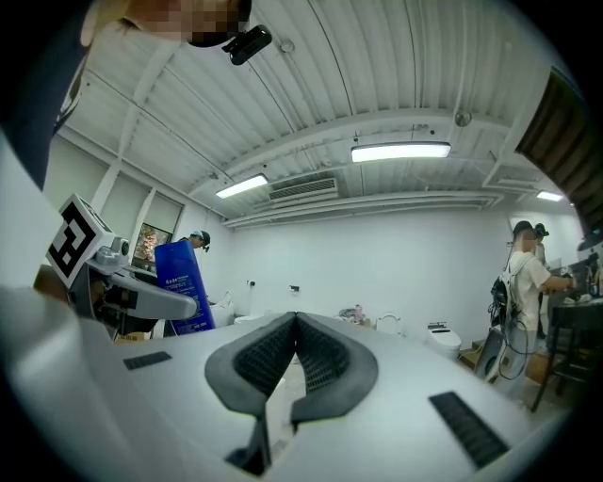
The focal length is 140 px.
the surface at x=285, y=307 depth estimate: 2617 millimetres
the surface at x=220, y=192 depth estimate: 2301 millimetres
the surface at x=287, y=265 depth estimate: 2880 millimetres
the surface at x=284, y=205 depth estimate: 2691 millimetres
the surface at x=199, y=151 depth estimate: 1711 millimetres
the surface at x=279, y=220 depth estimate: 3268 millimetres
